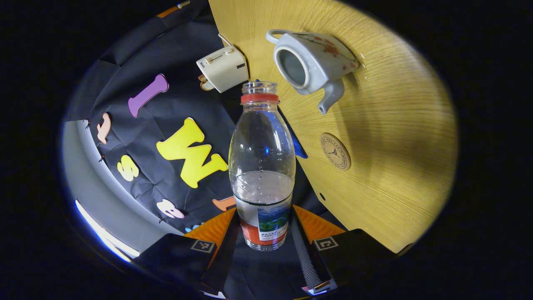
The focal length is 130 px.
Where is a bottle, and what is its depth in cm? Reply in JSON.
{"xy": [261, 165], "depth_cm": 9.3}
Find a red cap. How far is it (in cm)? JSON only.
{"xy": [260, 97], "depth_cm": 9.0}
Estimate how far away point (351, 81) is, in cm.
10.8
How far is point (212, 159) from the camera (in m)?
0.620
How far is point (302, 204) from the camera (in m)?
0.766
